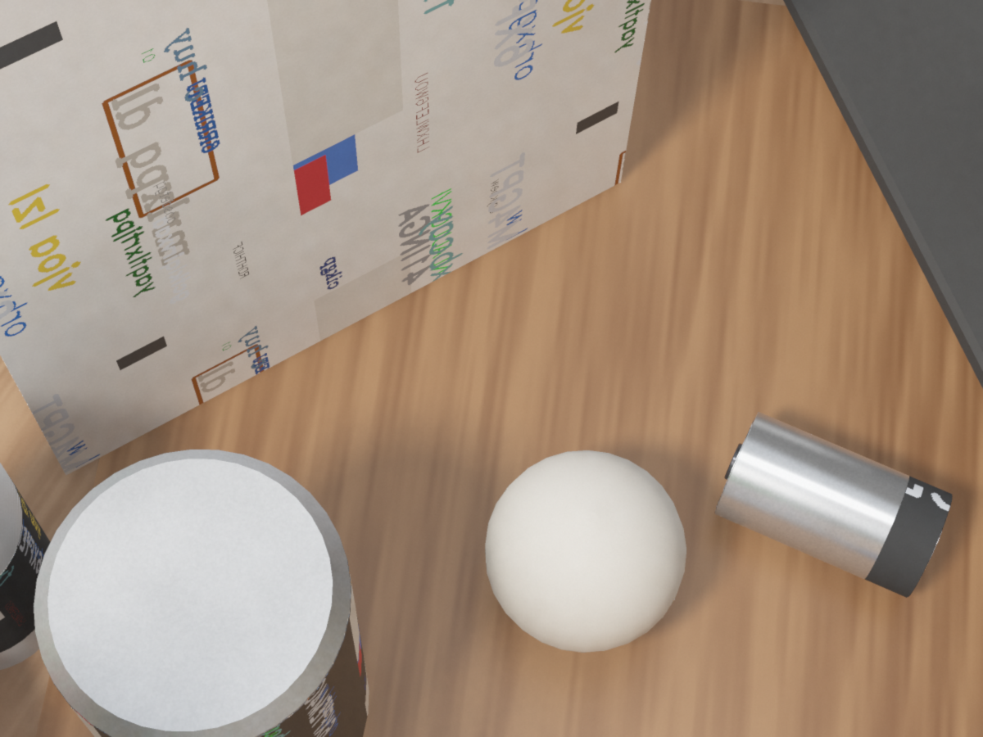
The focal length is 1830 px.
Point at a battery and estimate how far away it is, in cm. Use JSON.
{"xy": [834, 504], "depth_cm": 52.1}
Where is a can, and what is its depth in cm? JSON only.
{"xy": [202, 605], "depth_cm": 42.4}
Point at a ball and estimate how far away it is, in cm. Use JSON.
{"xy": [585, 551], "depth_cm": 48.9}
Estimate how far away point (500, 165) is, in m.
0.539
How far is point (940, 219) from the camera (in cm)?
58.4
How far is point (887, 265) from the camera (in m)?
0.588
